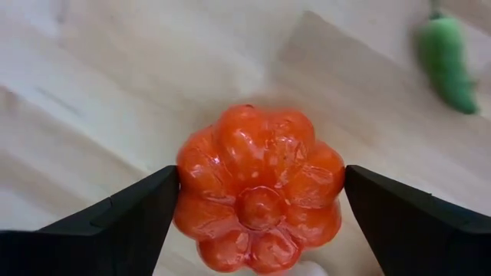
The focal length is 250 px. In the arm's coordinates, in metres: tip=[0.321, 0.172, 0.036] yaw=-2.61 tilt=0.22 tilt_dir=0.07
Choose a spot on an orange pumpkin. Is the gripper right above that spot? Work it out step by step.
Orange pumpkin: at (259, 190)
Where the gripper would land: (268, 178)
Offset right in the image ≈ -0.001 m
Offset up in the image ≈ 0.002 m
Image right, in the arm's axes = (cos(yaw), sin(yaw)) = (cos(-2.61), sin(-2.61)) = (-0.862, -0.507)
Image up, in the arm's axes = (-sin(yaw), cos(yaw)) = (0.507, -0.862)
Move = offset right × image right + offset up × image up = -0.001 × (-0.862, -0.507) + 0.002 × (0.507, -0.862) = (0.002, -0.001) m
New position = tip + move = (0.321, 0.172) + (0.002, -0.001) = (0.323, 0.171) m
Length of the move = √(0.002² + (-0.001)²) = 0.002 m
Lined up (within 0.02 m)? 0.002 < 0.02, so yes
